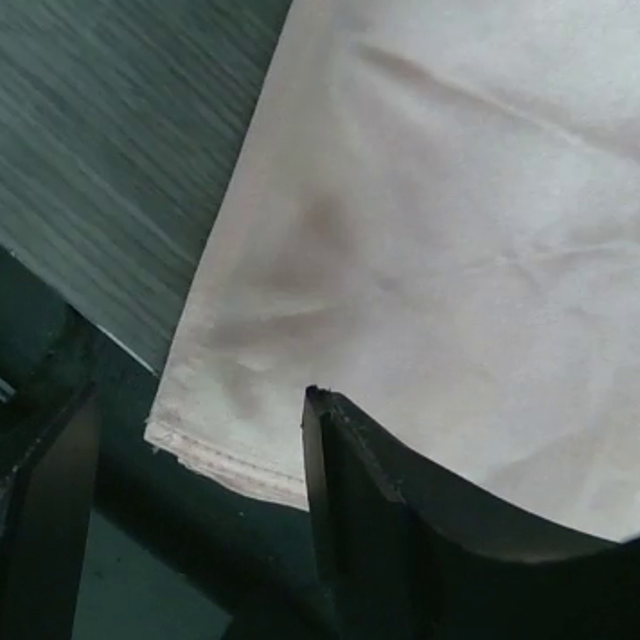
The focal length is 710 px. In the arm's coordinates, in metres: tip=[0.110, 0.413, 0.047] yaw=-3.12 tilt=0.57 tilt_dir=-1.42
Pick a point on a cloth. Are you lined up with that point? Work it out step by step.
Cloth: at (504, 227)
Where the gripper would land: (215, 359)
Gap right in the picture: about 0.067 m
Gap up in the picture: about 0.036 m
Picture right, in the arm's axes = (cos(yaw), sin(yaw)) = (cos(-3.12), sin(-3.12)) = (-1.000, -0.022)
Picture up, in the arm's axes = (-sin(yaw), cos(yaw)) = (0.022, -1.000)
Move = gap right * picture right + gap up * picture up = 0.067 * (-1.000, -0.022) + 0.036 * (0.022, -1.000) = (-0.066, -0.037) m
Goal = tip + move = (0.110, 0.413) + (-0.066, -0.037) = (0.044, 0.376) m
Distance to move = sqrt((-0.066)^2 + (-0.037)^2) = 0.076 m
Lined up (within 0.02 m)? 0.076 >= 0.02, so no
